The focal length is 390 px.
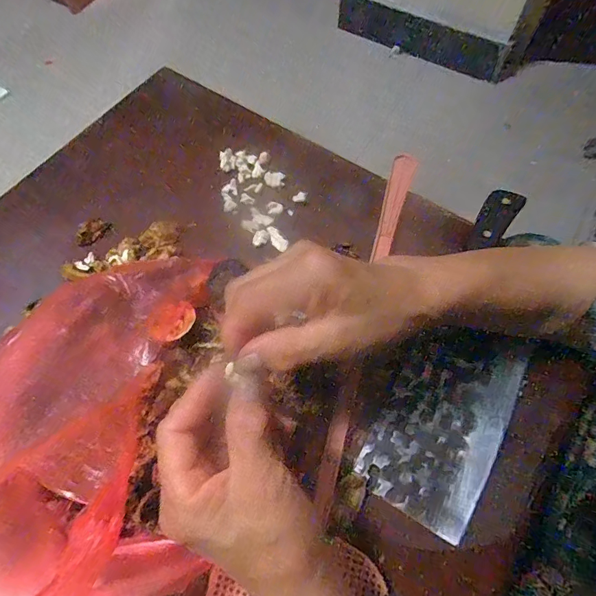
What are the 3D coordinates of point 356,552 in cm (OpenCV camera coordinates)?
(4.0, 17.5, 26.9)

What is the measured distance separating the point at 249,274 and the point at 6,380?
172mm

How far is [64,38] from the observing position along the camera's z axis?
125.5 cm

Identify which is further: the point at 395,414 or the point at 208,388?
the point at 395,414

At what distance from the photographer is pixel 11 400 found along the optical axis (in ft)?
0.79

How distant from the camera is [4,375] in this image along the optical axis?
0.822ft

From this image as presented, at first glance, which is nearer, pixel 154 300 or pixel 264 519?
pixel 264 519

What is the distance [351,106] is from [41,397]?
1116 millimetres

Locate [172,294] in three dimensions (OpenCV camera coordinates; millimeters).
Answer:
(-106, -3, 329)

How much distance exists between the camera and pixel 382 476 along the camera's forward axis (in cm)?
30.3

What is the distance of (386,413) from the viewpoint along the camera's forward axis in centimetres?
31.8

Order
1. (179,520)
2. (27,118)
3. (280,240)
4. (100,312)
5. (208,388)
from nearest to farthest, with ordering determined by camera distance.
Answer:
(179,520) → (208,388) → (100,312) → (280,240) → (27,118)

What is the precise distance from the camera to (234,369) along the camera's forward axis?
21.9 cm

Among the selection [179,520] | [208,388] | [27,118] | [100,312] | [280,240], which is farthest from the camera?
[27,118]

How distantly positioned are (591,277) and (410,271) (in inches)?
5.29

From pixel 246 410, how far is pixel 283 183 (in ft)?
0.90

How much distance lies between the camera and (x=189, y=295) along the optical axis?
33.3cm

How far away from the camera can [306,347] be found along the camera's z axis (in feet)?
0.67

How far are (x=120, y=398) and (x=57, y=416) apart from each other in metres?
0.04

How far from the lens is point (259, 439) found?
0.20 metres

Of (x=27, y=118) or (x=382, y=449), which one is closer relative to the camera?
(x=382, y=449)

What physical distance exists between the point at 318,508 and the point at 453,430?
12.2cm

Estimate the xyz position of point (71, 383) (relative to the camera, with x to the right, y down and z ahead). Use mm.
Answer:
(-151, 57, 262)
